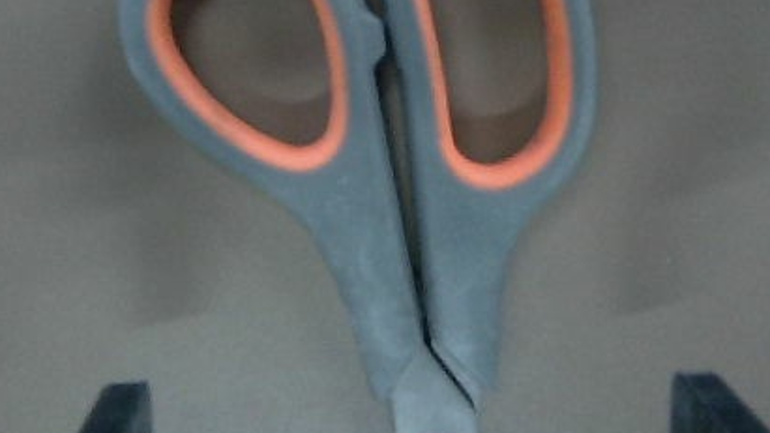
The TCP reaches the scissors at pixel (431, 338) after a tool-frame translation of 5 millimeters to the right, 13 millimeters up and 1 millimeter back.
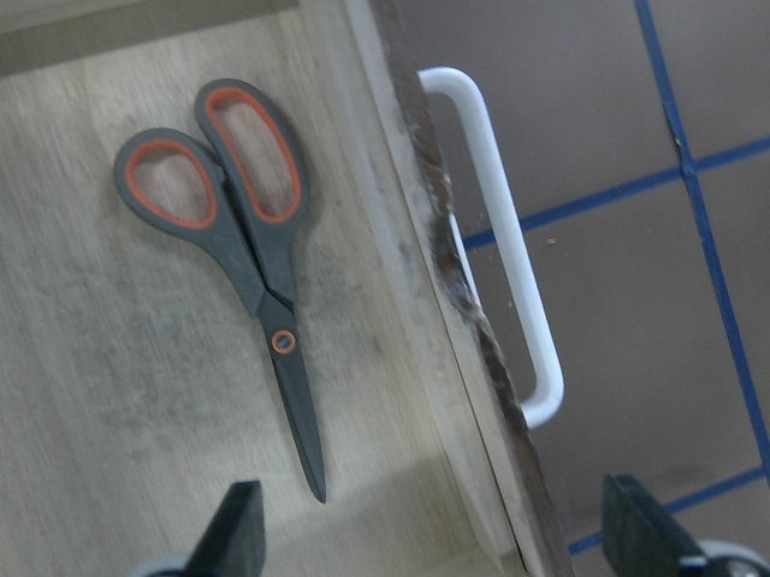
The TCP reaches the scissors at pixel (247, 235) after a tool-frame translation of 77 millimeters to the left, 73 millimeters up and 102 millimeters forward.
